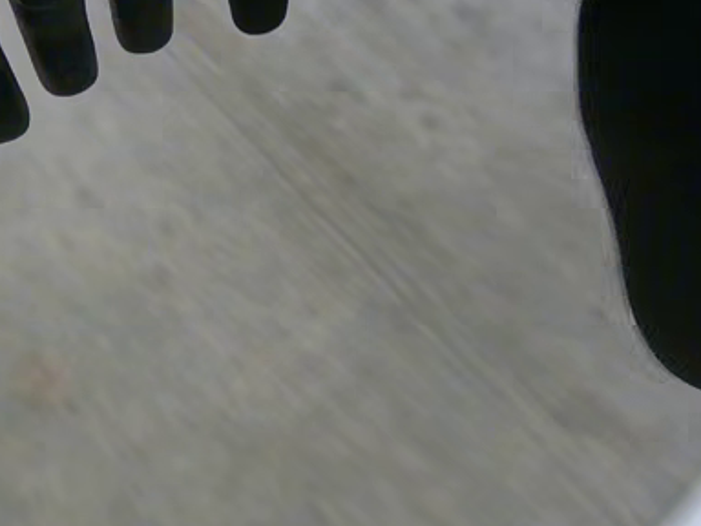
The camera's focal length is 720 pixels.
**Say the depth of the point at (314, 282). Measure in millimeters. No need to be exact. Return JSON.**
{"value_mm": 548}

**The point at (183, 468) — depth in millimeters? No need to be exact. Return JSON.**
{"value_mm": 499}

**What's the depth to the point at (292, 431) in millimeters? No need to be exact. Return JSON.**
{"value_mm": 520}

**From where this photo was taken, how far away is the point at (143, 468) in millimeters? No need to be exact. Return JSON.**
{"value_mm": 494}

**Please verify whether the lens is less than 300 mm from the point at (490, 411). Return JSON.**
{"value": false}

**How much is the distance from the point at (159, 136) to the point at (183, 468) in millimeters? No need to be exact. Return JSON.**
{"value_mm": 253}

